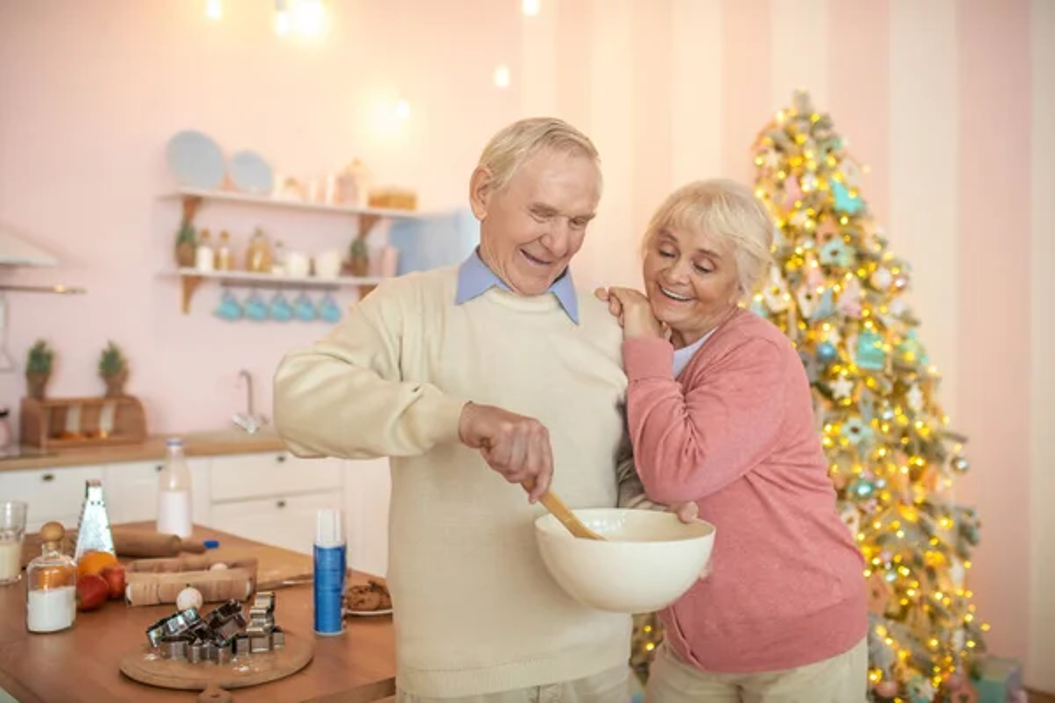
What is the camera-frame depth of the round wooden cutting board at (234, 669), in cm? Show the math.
Edges: (119, 671), (314, 648)
Actual size across the line of sight ≈ 28.4 cm
Size in the image = √((314 − 119)² + (671 − 648)²) = 196 px
Focal length ≈ 1000 px
Distance = focal length × actual size ÷ size in the image = 1000 × 28.4 ÷ 196 = 144.9 cm
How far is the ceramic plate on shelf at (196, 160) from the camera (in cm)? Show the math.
Edges: (166, 161), (225, 161)
Actual size across the line of sight ≈ 25.3 cm
Size in the image = 225 − 166 = 59 px
Distance = focal length × actual size ÷ size in the image = 1000 × 25.3 ÷ 59 = 428.8 cm
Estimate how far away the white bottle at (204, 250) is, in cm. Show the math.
Edges: (205, 229), (204, 271)
Actual size across the line of sight ≈ 18.2 cm
Size in the image = √((205 − 204)² + (271 − 229)²) = 42 px
Distance = focal length × actual size ÷ size in the image = 1000 × 18.2 ÷ 42 = 433.3 cm
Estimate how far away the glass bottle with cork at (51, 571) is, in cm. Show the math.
Edges: (51, 521), (51, 633)
Actual size across the line of sight ≈ 18.6 cm
Size in the image = 633 − 521 = 112 px
Distance = focal length × actual size ÷ size in the image = 1000 × 18.6 ÷ 112 = 166.1 cm
